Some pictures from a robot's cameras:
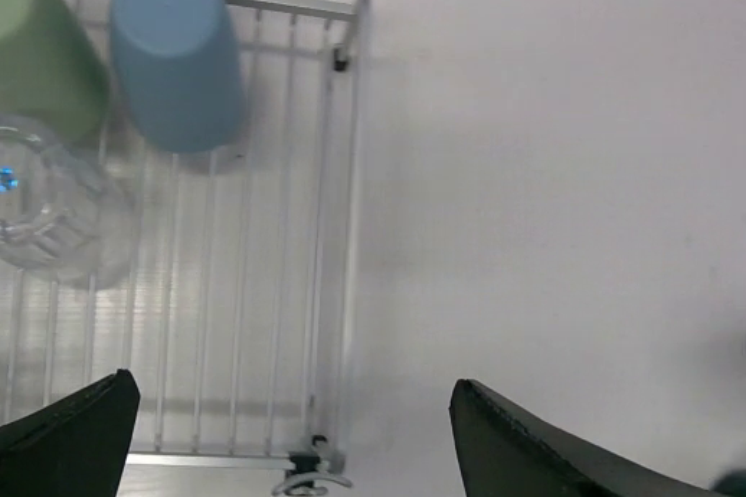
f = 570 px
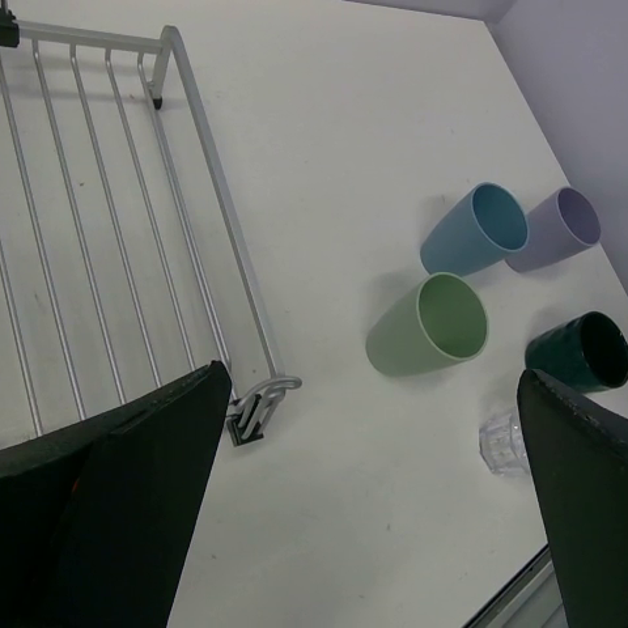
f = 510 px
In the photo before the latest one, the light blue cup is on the left.
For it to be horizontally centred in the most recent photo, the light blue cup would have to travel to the left.
